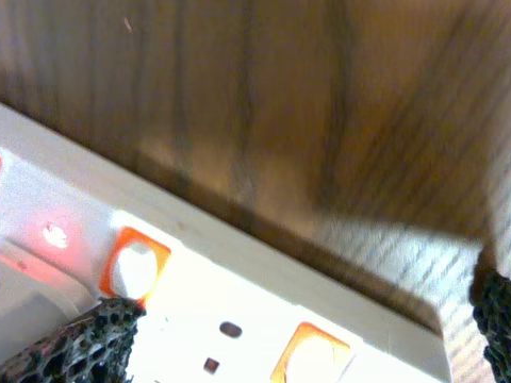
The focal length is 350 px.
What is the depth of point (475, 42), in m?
0.08
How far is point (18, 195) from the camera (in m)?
0.10
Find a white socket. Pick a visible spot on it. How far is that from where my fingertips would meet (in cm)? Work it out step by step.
Where the fingertips would meet: at (291, 316), depth ≈ 9.5 cm
White socket: at (135, 269), depth ≈ 9.6 cm
Forward = object depth - fingertip depth = 9.6 - 9.5 = 0.1 cm
Right of the fingertips ≈ -4.4 cm
Down from the fingertips ≈ -1.3 cm
Straight-line distance = √(forward² + right² + down²) = √(0.1² + (-4.4)² + (-1.3)²) = 4.6 cm
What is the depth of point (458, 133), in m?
0.08
